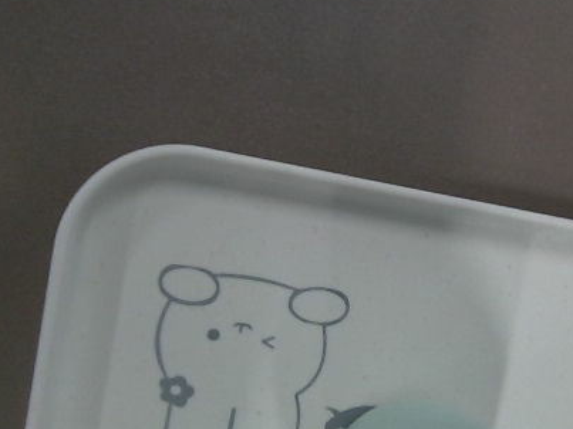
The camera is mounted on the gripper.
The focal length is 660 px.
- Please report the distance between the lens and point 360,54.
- about 20.8 centimeters
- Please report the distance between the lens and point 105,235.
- about 19.6 centimeters
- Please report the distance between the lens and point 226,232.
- about 20.2 centimeters
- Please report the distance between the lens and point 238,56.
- about 20.3 centimeters
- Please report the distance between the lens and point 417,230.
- about 21.0 centimeters
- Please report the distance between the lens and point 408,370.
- about 21.4 centimeters
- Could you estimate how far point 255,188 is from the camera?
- about 20.1 centimeters
